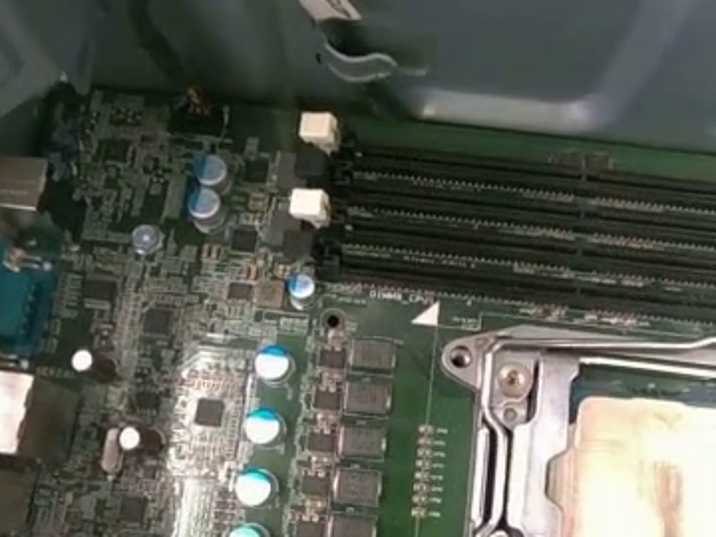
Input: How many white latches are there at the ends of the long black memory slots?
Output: There are two white latches.
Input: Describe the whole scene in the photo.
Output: The photo shows a green computer motherboard inside a grey metal case. Long black memory slots run across the upper right, with a processor in a metal socket frame below them. Capacitors, small chips and ports fill the left side.
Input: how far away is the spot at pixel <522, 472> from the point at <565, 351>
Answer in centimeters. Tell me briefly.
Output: 3.1cm
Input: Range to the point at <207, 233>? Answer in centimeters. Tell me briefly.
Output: The camera is 20.4cm from the point at <207, 233>.
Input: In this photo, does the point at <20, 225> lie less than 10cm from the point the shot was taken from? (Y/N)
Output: N
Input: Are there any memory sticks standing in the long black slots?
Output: No, the slots are empty.
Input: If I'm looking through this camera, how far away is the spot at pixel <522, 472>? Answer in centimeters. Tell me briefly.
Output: Roughly 17.9cm from the viewpoint.
